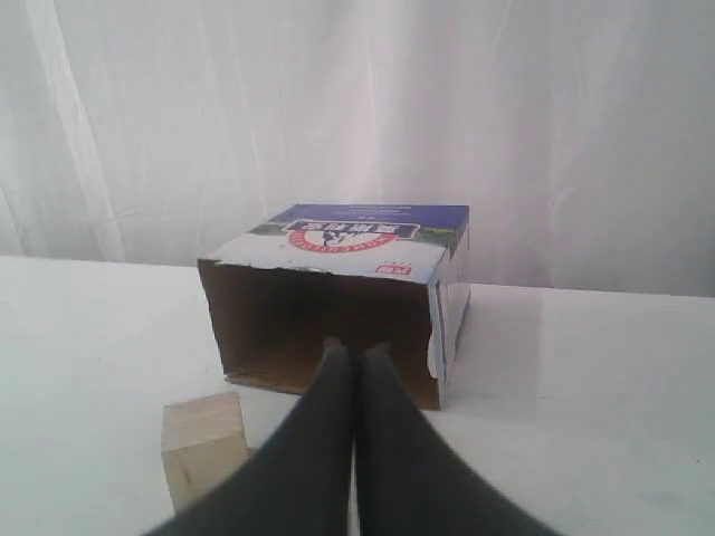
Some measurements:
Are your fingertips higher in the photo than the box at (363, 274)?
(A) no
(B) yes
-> A
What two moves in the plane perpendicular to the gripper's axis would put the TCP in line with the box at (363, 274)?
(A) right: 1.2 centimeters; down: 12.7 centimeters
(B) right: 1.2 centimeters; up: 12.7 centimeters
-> A
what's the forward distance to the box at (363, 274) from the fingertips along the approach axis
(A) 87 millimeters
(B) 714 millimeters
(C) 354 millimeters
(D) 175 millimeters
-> C
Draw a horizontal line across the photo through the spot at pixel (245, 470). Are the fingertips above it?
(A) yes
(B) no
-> A
